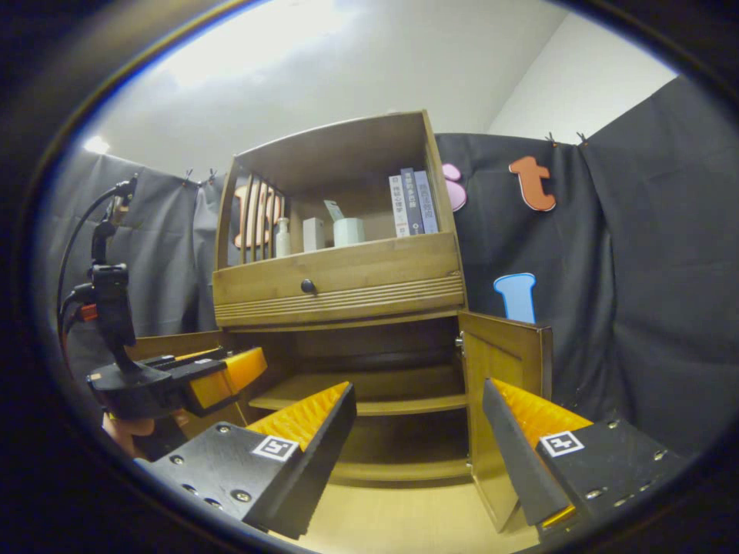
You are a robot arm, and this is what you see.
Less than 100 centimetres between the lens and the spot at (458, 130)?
Nope

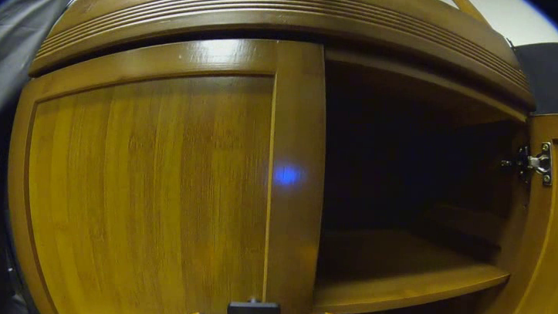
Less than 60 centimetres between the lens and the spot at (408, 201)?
Yep

